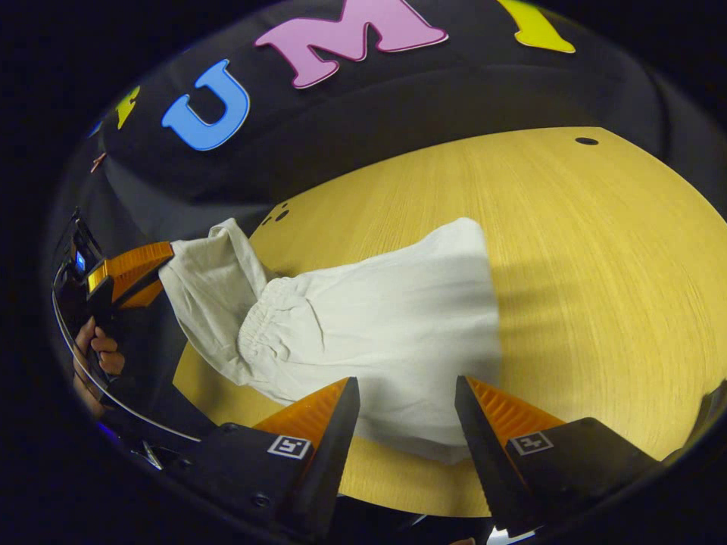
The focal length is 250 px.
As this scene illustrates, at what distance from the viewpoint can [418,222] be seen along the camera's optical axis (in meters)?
0.348

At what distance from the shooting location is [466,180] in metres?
0.366

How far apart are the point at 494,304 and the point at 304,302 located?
224 millimetres

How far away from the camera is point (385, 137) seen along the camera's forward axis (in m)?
0.543

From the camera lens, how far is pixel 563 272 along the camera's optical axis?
0.558 ft

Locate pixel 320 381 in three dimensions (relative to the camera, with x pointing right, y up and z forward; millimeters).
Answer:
(-47, -122, 218)

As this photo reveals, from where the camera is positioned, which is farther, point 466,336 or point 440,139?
point 440,139

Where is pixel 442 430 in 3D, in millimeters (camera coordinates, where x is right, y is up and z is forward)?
(53, -133, 137)

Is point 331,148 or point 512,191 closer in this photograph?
point 512,191

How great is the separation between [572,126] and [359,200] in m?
0.612

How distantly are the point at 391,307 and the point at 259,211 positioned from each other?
83.9 centimetres

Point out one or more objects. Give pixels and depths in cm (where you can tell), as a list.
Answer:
- yellow wooden table [599,265]: 14.7 cm
- gathered elastic band [262,310]

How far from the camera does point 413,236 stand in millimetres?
330

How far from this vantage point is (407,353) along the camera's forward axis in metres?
0.195

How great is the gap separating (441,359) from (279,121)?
0.693 meters

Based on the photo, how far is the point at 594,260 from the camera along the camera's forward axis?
0.153 metres

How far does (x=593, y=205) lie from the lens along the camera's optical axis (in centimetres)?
18.8
